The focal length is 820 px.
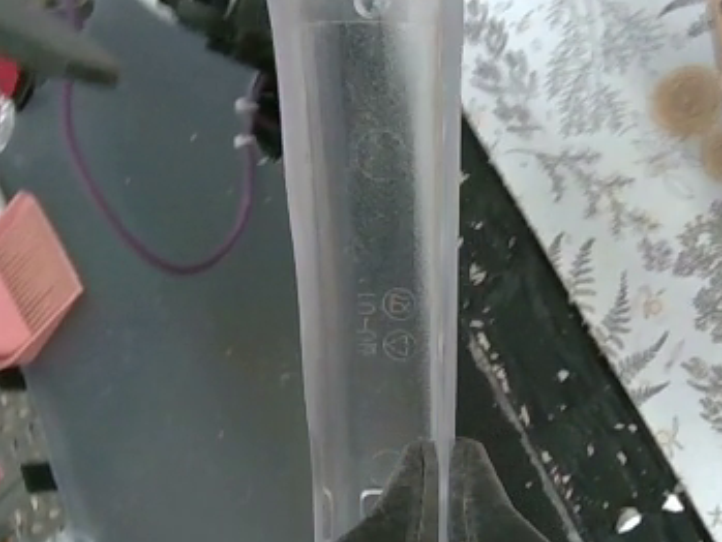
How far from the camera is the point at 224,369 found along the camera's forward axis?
2.112ft

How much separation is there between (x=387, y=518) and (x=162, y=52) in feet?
2.29

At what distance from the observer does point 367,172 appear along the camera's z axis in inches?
4.48

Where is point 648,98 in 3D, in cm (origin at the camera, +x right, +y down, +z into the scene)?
(16.5, -9.9, 46.1)

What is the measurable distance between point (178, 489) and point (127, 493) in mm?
64

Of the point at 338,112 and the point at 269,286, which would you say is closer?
the point at 338,112

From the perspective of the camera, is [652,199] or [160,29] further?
[160,29]

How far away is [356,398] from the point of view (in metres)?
0.13

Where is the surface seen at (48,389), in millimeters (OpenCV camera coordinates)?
(-289, 113, 785)

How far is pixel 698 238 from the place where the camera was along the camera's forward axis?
43.1 cm

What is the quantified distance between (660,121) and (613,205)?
5.4 centimetres

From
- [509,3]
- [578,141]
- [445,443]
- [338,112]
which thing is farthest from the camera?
[509,3]

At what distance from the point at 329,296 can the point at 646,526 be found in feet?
1.22

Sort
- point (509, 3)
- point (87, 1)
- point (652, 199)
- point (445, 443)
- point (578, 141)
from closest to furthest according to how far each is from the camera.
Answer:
1. point (445, 443)
2. point (652, 199)
3. point (578, 141)
4. point (509, 3)
5. point (87, 1)

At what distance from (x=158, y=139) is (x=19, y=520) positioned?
375mm

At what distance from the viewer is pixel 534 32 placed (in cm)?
51.4

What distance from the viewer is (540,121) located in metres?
0.50

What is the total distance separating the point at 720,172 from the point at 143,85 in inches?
20.13

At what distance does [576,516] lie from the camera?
0.45 m

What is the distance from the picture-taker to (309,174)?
11.7cm

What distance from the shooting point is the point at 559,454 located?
465 mm

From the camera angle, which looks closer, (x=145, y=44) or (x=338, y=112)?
(x=338, y=112)

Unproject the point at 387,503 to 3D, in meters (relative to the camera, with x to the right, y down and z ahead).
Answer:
(0.003, 0.030, 0.104)
